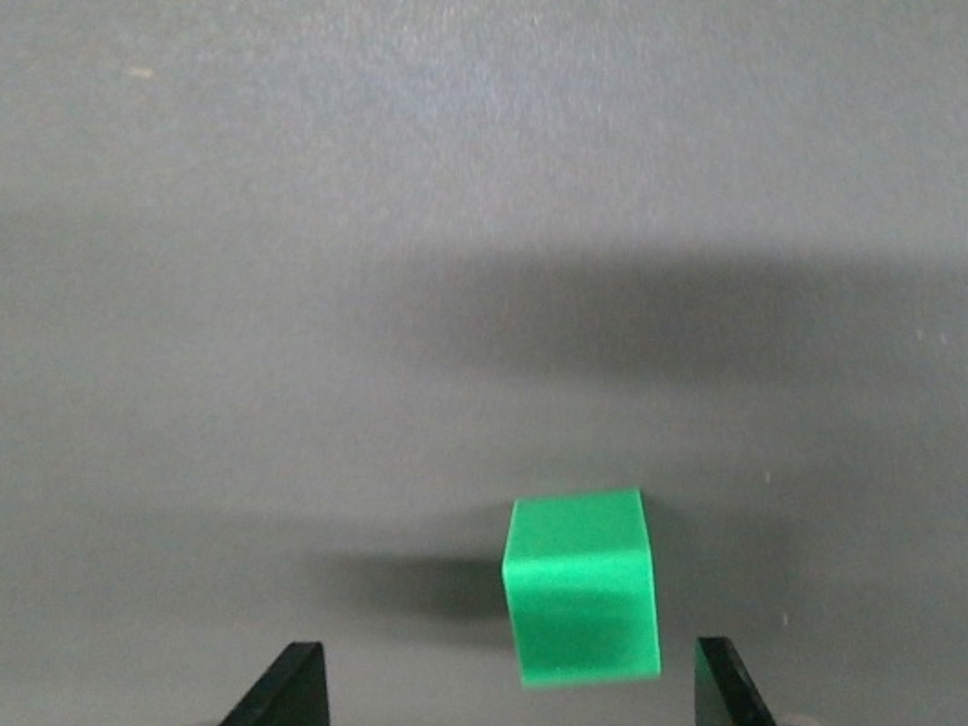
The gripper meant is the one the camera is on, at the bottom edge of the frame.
Horizontal alignment with the green cube requires moving which way, left or right? Tell me briefly.

It's right for the green cube.

Gripper-frame vertical error to the green cube? Tell me briefly.

Target offset 2.5 centimetres up.

